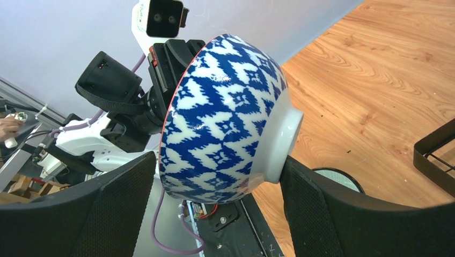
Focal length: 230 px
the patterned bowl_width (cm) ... 7
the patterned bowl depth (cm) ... 11
